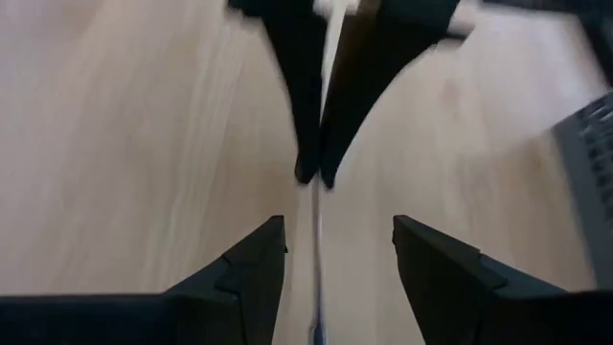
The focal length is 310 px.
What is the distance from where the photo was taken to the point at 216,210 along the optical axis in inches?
6.16

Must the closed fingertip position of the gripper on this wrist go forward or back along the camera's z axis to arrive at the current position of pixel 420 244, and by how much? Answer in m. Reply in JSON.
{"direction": "back", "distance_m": 0.027}

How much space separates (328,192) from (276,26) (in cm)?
10.2

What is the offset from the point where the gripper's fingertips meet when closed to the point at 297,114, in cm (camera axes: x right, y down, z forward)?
(-1.5, -4.2, 1.1)

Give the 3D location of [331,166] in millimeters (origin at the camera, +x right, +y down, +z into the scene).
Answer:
(11, -3, 138)

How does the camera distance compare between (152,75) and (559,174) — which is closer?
(152,75)

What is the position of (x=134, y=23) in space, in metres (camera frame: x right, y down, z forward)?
(-0.109, -0.094, 0.192)

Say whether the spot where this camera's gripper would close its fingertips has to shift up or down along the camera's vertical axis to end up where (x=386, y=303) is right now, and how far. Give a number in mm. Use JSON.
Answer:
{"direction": "down", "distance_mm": 48}

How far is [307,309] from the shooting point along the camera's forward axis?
148 millimetres

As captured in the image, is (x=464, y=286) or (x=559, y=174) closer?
(x=464, y=286)

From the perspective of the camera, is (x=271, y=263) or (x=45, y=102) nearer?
(x=271, y=263)

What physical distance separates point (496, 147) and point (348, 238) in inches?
5.75

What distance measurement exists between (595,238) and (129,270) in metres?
0.281

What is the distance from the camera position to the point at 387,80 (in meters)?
0.111

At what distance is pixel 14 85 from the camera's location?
156mm

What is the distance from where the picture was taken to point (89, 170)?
14.8cm

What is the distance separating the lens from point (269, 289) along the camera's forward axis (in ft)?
0.281

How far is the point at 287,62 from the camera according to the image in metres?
0.105

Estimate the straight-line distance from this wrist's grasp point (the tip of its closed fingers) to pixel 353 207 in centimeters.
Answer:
7.1

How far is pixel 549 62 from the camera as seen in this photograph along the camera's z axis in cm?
30.3

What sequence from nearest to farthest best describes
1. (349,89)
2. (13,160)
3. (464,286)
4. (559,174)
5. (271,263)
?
(464,286) < (271,263) < (349,89) < (13,160) < (559,174)

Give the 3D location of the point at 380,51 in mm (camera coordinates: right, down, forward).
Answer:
(24, -40, 102)

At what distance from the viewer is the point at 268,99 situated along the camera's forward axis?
194 mm

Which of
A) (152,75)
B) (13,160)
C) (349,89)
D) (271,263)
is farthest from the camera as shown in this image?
(152,75)

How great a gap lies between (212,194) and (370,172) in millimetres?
94

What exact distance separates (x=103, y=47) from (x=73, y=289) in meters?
0.135

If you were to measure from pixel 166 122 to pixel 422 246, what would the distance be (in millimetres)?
148
